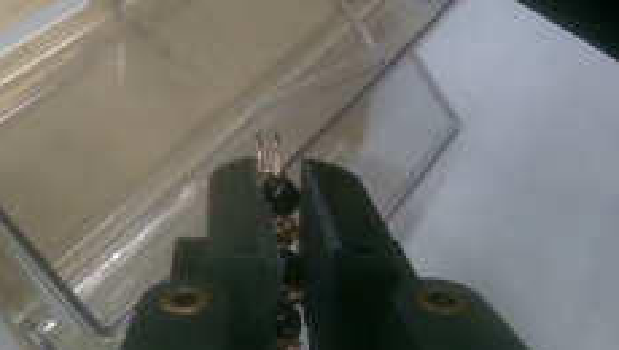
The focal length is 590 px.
Q1. I need the depth offset of point column 65, row 55 relative to point column 90, row 270, please. [centimetres] Format: JSON
A1. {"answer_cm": 3.9}

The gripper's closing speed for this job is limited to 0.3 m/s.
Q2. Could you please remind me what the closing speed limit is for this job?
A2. The closing speed limit is 0.3 m/s.

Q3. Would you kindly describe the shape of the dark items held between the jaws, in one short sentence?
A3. They are round, like small balls.

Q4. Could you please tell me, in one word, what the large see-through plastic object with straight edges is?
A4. Box

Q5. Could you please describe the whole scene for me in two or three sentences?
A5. Two dark gripper jaws hold a strand of shiny black beads joined by gold-coloured metal pieces. Behind them is a clear plastic container, with a pale, plain surface visible to the right. The image is slightly blurry.

